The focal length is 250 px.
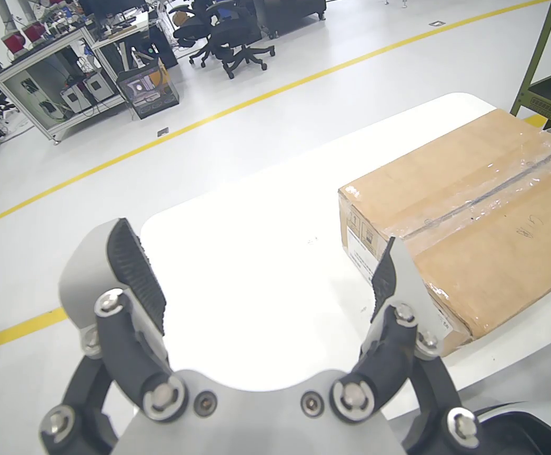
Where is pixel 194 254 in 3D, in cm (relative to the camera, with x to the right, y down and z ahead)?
(-18.2, 6.0, 56.1)

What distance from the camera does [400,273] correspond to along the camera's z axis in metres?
0.103

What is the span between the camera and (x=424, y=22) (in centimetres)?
253.5

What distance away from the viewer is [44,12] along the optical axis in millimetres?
2466

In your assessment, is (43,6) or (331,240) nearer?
(331,240)

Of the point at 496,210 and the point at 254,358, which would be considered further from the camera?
the point at 254,358

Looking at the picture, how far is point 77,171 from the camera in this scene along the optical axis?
7.383 feet

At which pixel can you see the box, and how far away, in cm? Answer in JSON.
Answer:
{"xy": [482, 230], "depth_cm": 29.4}

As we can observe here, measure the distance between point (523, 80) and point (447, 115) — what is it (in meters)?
0.568

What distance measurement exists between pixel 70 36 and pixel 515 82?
3929 millimetres

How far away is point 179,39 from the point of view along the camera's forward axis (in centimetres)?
306.9

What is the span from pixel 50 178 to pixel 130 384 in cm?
318.7

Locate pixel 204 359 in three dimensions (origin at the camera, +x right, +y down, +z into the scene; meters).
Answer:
(-0.121, 0.226, 0.421)

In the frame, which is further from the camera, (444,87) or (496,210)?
(444,87)

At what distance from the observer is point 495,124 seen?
386mm

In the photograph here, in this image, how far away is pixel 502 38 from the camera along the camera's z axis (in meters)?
2.080

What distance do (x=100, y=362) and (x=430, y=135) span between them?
29.82 inches

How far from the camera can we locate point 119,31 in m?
2.367
